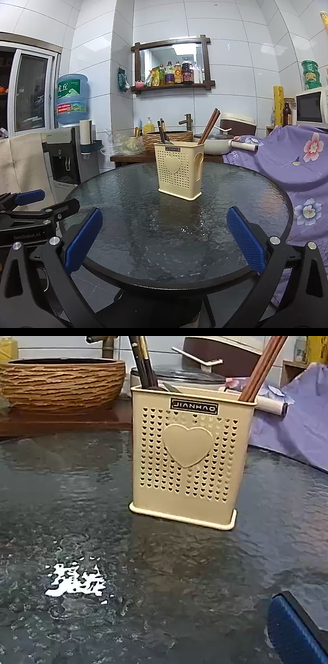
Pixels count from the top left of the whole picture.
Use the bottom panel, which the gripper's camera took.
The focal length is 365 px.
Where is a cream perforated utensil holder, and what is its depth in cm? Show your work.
Position in the image: (189, 456)
Edge pixels: (133, 444), (244, 463)
Apparent size = √((244 - 133)² + (463 - 444)²) = 113 px
True size ≈ 13.1 cm
Depth = focal length · true size / apparent size = 365 · 13.1 / 113 = 42.3 cm
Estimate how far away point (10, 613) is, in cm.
28.1
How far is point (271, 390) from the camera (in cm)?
95.4
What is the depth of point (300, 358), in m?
1.318
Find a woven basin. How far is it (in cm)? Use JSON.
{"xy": [61, 385], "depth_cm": 91.5}
